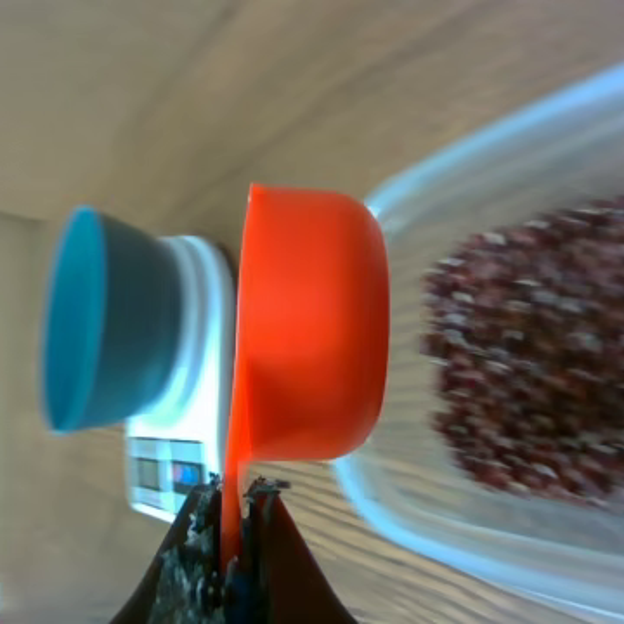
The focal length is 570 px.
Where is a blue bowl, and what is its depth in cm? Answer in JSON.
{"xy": [111, 319], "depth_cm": 34.8}
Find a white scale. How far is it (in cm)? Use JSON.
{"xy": [177, 430], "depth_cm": 41.8}
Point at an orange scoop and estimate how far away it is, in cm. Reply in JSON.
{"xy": [312, 274], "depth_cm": 10.4}
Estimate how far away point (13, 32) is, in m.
0.557
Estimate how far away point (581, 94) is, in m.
0.136
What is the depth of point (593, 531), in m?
0.184
